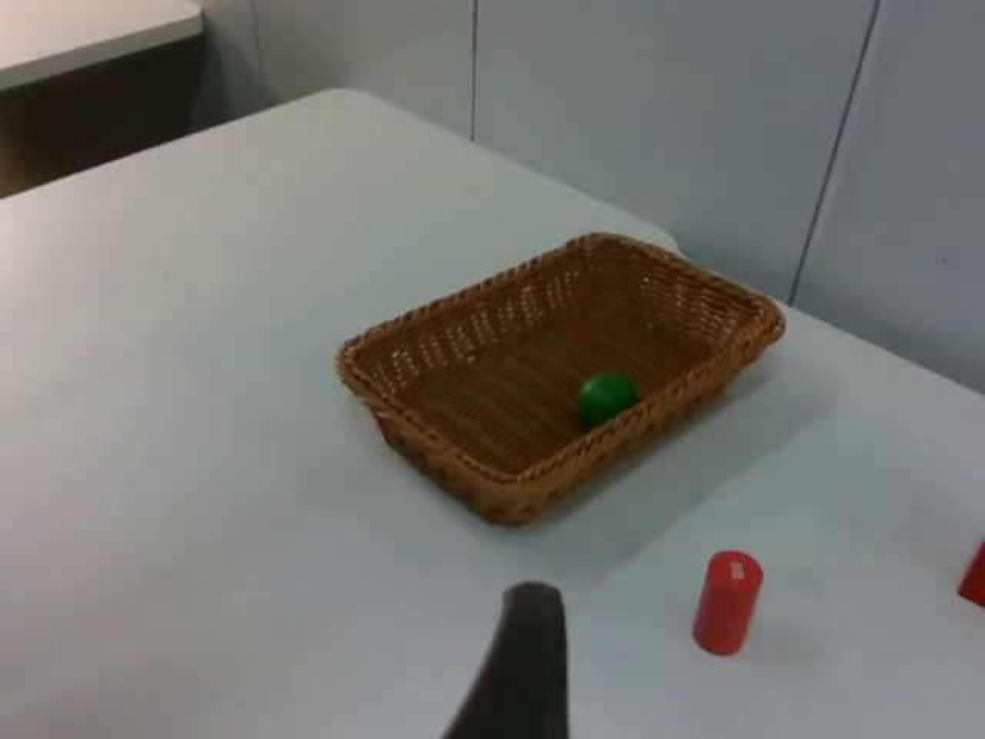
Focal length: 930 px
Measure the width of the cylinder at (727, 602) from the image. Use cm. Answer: Close to 2.8 cm.
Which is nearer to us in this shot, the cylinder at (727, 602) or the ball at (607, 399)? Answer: It's the cylinder.
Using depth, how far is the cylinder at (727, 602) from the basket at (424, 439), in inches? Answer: Roughly 8.0 in.
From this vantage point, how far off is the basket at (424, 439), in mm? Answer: Its depth is about 582 mm.
